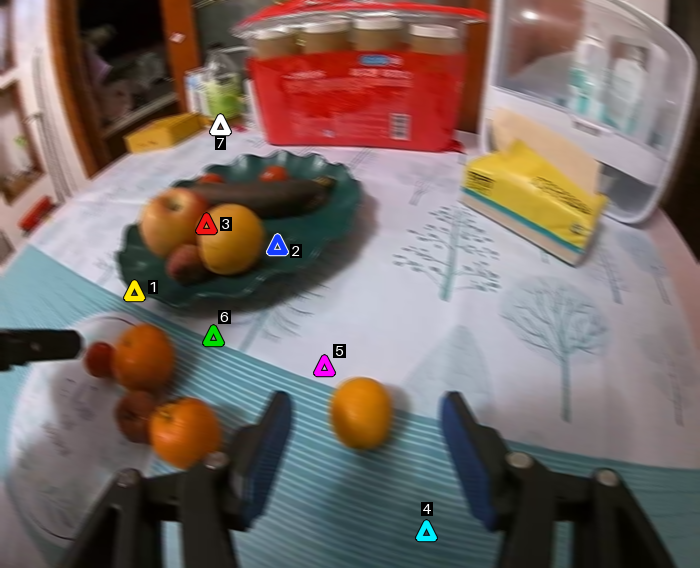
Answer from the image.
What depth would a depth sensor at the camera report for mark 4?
Approximately 11.4 centimeters.
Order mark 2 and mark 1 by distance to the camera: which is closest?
Mark 1.
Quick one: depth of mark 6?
Approximately 20.5 centimeters.
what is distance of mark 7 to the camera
Approximately 56.6 centimeters.
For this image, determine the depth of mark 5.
Approximately 18.5 centimeters.
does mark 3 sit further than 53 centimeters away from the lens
No.
